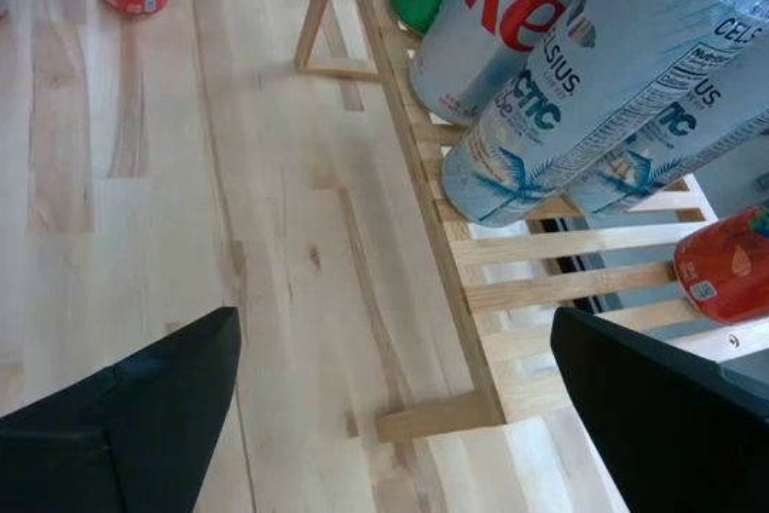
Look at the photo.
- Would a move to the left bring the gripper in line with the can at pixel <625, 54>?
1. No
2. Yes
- 1
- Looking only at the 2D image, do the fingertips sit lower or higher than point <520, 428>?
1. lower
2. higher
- 2
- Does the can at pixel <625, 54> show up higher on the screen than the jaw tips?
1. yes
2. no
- 1
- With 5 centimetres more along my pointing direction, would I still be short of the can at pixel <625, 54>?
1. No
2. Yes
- 2
